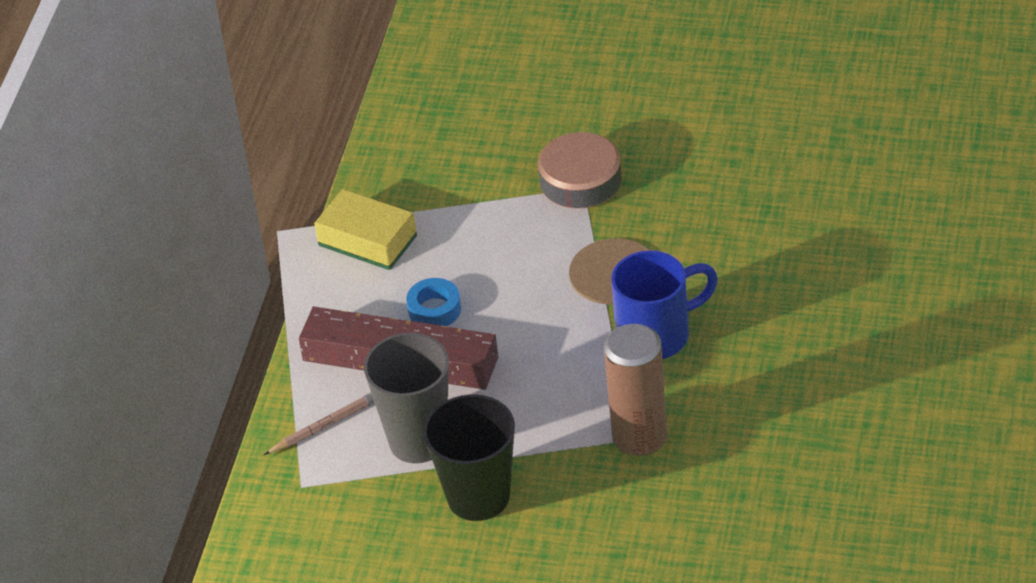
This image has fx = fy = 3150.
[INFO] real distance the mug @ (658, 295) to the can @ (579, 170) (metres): 0.18
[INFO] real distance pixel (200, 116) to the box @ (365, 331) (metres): 0.85
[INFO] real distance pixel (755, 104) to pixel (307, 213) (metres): 1.13
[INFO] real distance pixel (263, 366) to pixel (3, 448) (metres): 0.85
